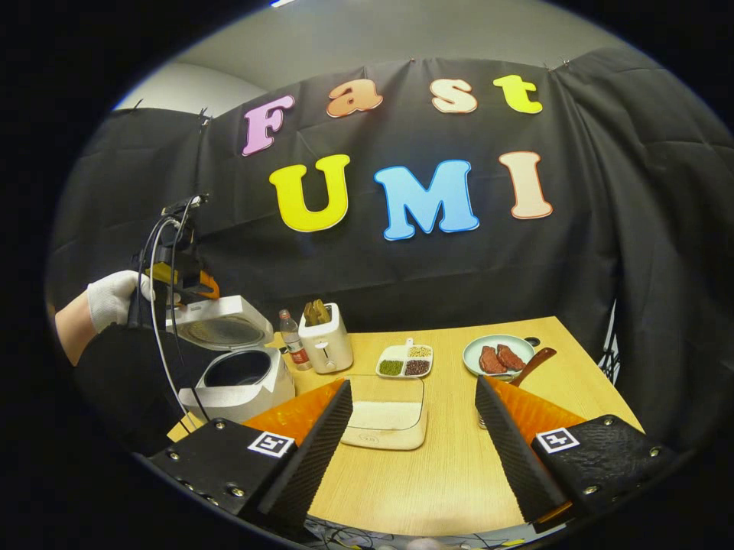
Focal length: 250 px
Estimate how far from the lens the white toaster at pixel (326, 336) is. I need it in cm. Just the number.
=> 61.8
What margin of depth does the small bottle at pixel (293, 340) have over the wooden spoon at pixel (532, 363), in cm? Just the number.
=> 34.4
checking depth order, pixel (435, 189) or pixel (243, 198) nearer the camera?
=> pixel (435, 189)
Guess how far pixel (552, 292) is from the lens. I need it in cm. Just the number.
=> 75.0
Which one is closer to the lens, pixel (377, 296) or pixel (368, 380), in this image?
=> pixel (368, 380)
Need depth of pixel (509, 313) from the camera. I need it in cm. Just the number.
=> 82.1
